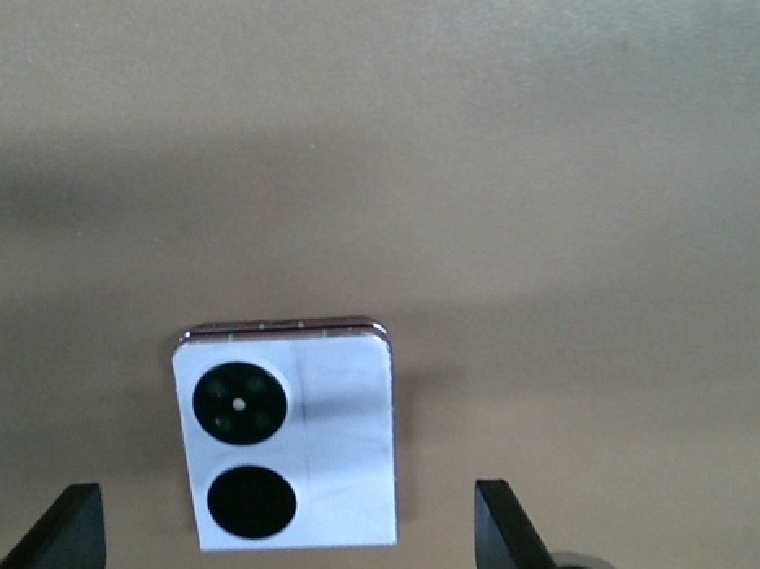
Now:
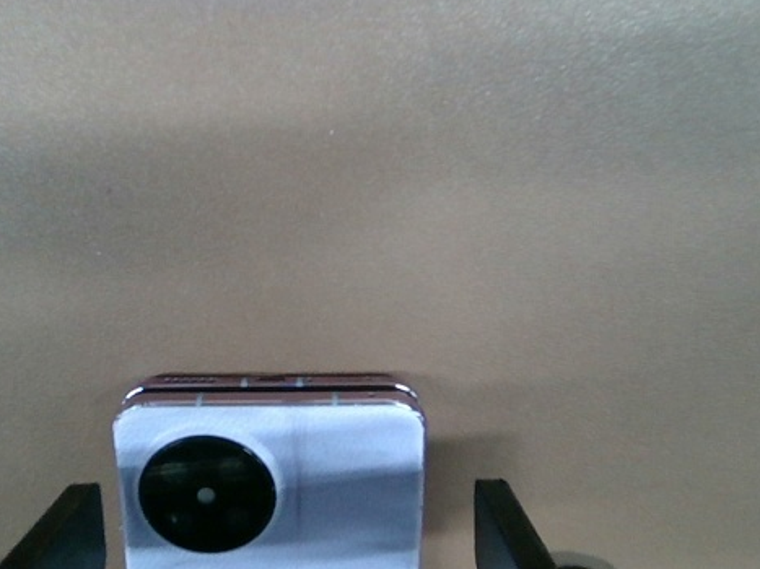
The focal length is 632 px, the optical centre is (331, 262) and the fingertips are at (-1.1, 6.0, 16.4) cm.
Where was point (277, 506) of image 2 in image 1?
[288, 410]
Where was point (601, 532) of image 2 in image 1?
[534, 429]
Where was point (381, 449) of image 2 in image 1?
[360, 368]
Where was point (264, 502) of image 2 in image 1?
[279, 407]
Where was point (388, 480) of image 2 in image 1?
[366, 391]
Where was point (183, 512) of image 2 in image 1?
[223, 417]
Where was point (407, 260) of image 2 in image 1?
[374, 233]
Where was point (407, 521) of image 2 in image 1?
[382, 421]
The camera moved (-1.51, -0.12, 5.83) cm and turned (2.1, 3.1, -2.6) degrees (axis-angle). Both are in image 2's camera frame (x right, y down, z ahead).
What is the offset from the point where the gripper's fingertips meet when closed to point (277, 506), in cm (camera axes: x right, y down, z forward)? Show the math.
Same point in image 1: (288, 410)
Lens distortion: small
Corrected for the turn = (288, 410) rotated by (-2.1, -3.1, 2.6) degrees = (246, 433)
Shift in y = 433 - 506 = -73 px
Pixels from centre = 433 - 262 = 171 px
Depth = (focal length * move down - pixels from centre * move ahead) / shift = (632 * (-0.12) - 171 * 5.83) / (-73) = (-75.84 - 996.93) / (-73) = -1072.77 / (-73) = 14.7 cm
Right of the camera = (x - centre x) * depth / focal length = (277 - 331) * 14.7 / 632 = -1.3 cm
Down from the camera = (y - centre y) * depth / focal length = (506 - 262) * 14.7 / 632 = 5.7 cm
Offset = (right, down, depth) - fingertips = (-1.3, 5.7, 14.7) - (-1.1, 6.0, 16.4) = (-0.2, -0.3, -1.7) cm
Would the fingertips close on that exact spot? yes
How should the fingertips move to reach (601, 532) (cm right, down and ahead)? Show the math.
Same point in image 1: (534, 429)
Lens distortion: small
Corrected for the turn = (534, 429) rotated by (-2.1, -3.1, 2.6) degrees = (491, 460)
Shift in x = 491 - 601 = -110 px
Pixels from centre = 491 - 331 = 160 px
Depth = (focal length * move right - pixels from centre * move ahead) / shift = (632 * (-1.51) - 160 * 5.83) / (-110) = (-954.32 - 932.8) / (-110) = -1887.12 / (-110) = 17.2 cm
Right of the camera = (x - centre x) * depth / focal length = (601 - 331) * 17.2 / 632 = 7.3 cm
Down from the camera = (y - centre y) * depth / focal length = (532 - 262) * 17.2 / 632 = 7.3 cm
Offset = (right, down, depth) - fingertips = (7.3, 7.3, 17.2) - (-1.1, 6.0, 16.4) = (8.4, 1.3, 0.8) cm
Would the fingertips close on that exact spot? no
